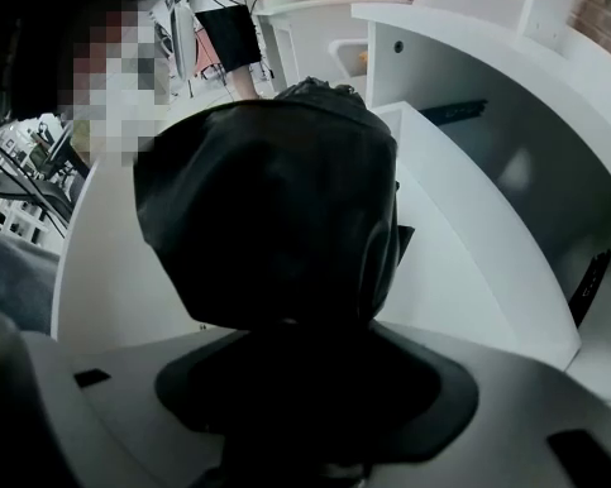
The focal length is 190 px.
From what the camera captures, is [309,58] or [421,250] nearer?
[421,250]

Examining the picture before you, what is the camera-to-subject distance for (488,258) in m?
0.16

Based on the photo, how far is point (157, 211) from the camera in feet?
0.21

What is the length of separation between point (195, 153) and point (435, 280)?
0.775 ft

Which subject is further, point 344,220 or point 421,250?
point 421,250

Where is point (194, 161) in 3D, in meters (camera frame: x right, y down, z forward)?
(-0.042, -0.030, 0.062)

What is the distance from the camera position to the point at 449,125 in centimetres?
26.0

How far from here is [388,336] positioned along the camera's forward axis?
0.268 feet

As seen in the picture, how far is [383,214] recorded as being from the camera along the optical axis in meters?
0.08

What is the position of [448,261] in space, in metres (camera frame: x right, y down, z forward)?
(0.165, 0.022, 0.191)

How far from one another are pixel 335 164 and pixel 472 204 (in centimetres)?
18.8

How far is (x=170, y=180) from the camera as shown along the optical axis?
0.06m

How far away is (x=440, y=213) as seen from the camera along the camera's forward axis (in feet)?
0.70

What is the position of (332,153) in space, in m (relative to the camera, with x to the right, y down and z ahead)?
(0.010, -0.035, 0.069)

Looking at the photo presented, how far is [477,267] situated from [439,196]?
98 millimetres

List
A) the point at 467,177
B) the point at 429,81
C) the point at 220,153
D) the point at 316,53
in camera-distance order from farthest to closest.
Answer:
1. the point at 316,53
2. the point at 429,81
3. the point at 467,177
4. the point at 220,153

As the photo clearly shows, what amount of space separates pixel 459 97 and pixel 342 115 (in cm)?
35.0

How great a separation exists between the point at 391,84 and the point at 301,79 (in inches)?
25.17

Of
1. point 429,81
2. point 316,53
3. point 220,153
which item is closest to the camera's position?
point 220,153

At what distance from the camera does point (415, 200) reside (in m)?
0.23

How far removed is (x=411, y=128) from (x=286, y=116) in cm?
22.2

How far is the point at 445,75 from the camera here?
0.590 feet

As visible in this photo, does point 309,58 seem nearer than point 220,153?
No
